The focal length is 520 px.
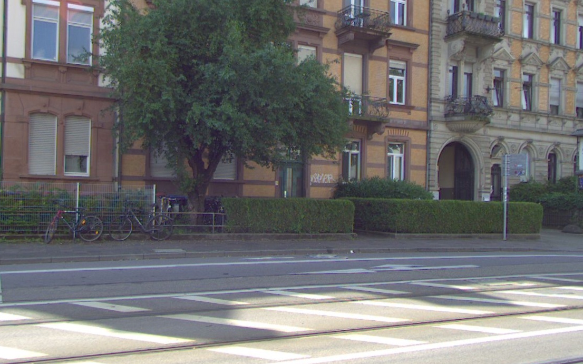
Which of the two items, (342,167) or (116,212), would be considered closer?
(116,212)

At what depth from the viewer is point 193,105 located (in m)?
13.3

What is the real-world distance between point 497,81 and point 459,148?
13.1ft

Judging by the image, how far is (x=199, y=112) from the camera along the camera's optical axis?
1364 centimetres

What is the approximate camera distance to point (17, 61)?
16.3 metres

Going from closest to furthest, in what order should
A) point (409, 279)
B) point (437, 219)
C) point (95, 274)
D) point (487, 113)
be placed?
point (95, 274) → point (409, 279) → point (437, 219) → point (487, 113)

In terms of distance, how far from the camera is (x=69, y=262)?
9.64 metres

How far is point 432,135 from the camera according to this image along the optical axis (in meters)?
26.2

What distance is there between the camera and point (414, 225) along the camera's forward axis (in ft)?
60.7

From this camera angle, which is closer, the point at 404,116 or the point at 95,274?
the point at 95,274

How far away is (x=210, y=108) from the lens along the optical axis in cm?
1437

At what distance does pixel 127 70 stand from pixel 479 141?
65.7ft

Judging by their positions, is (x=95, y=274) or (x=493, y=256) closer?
(x=95, y=274)

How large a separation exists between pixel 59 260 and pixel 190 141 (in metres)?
6.63

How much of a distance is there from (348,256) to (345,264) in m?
1.30

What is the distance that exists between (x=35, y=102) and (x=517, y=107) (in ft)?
78.9

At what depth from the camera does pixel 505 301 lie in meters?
7.92

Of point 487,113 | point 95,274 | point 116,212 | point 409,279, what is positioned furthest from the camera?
point 487,113

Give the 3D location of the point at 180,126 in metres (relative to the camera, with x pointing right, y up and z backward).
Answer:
(-3.36, 1.61, -15.30)

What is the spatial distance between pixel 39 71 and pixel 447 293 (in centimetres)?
1479

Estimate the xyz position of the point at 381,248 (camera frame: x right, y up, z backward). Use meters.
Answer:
(2.39, -1.74, -14.58)

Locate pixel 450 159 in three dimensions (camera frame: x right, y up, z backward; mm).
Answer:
(8511, 1149, -29689)

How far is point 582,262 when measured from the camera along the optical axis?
13.0 m
